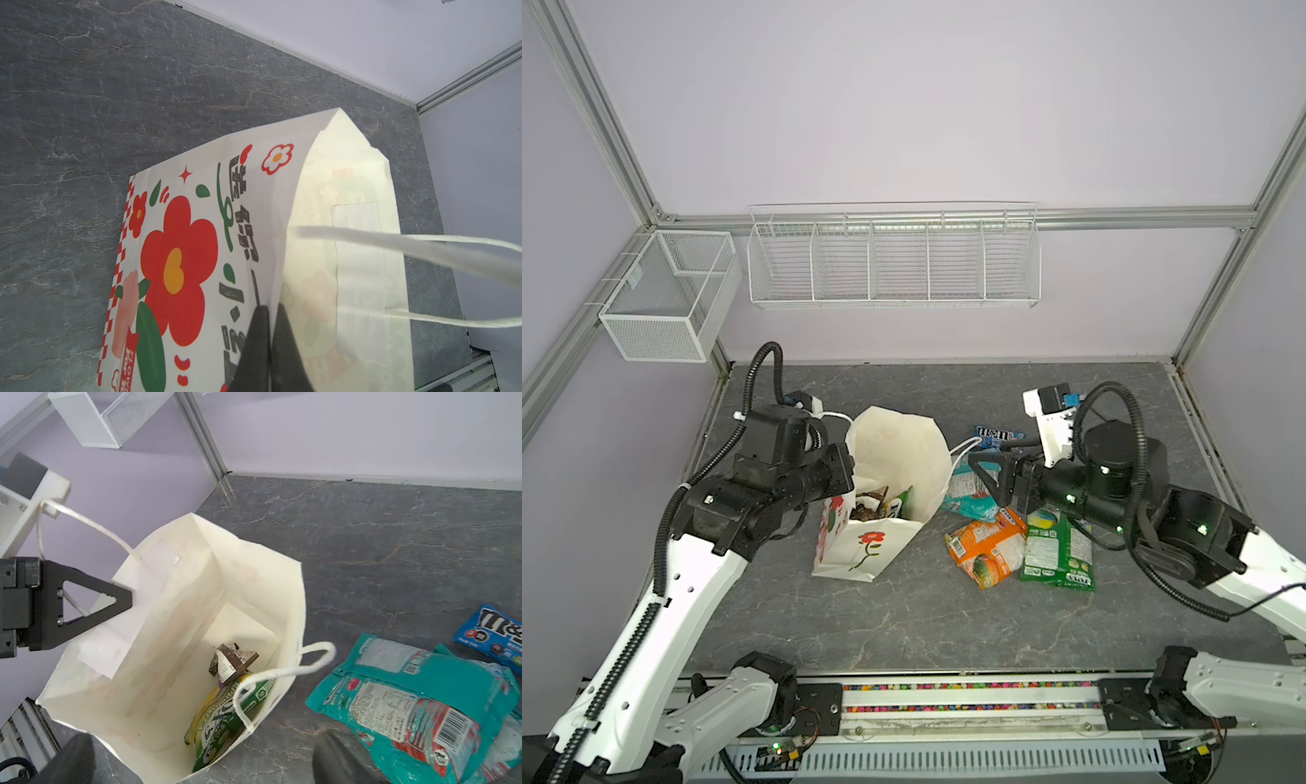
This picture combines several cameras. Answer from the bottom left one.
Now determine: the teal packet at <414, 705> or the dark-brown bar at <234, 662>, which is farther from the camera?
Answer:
dark-brown bar
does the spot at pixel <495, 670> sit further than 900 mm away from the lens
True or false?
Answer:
false
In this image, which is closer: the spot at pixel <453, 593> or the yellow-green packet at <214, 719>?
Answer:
yellow-green packet at <214, 719>
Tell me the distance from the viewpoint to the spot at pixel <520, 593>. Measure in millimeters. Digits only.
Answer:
459
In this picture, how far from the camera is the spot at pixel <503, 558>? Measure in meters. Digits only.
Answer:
0.491
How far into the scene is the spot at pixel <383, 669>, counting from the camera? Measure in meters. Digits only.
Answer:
0.402
